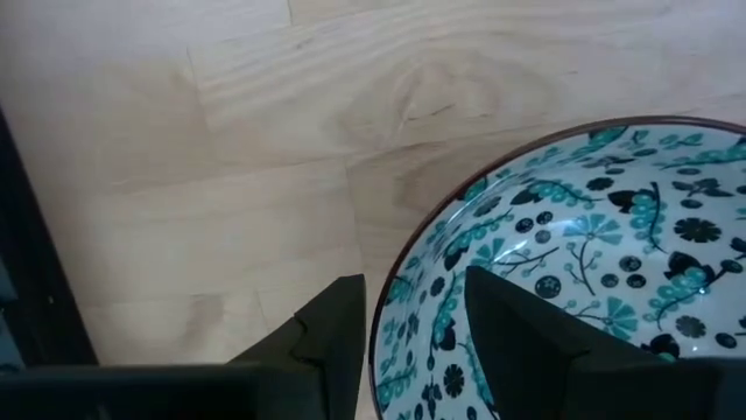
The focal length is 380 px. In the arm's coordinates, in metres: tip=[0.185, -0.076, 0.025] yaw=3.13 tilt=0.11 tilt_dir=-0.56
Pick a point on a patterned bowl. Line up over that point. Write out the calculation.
Patterned bowl: pixel (599, 216)
Going straight down, the gripper lands at: (411, 232)
Gap right in the picture ≈ 0.063 m
Gap up in the picture ≈ 0.013 m
Picture right, in the arm's axes = (cos(yaw), sin(yaw)) = (cos(3.13), sin(3.13)) = (-1.000, 0.012)
Picture up, in the arm's axes = (-sin(yaw), cos(yaw)) = (-0.012, -1.000)
Move = gap right · picture right + gap up · picture up = 0.063 · (-1.000, 0.012) + 0.013 · (-0.012, -1.000) = (-0.063, -0.012) m
Goal = tip + move = (0.185, -0.076) + (-0.063, -0.012) = (0.122, -0.088) m
Distance to move = √((-0.063)² + (-0.012)²) = 0.064 m
Lined up before the move (within 0.02 m)? 0.064 ≥ 0.02, so no
